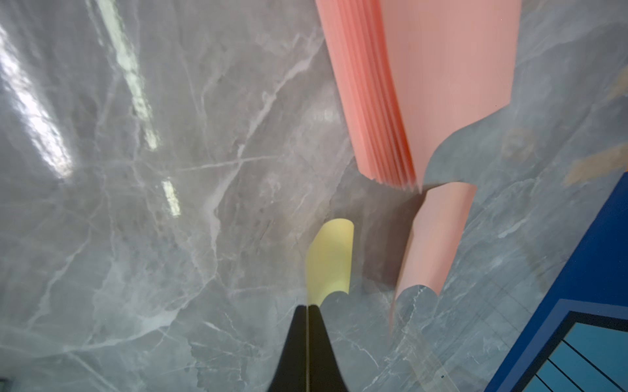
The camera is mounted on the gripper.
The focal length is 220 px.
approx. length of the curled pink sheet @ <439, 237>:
7.3cm
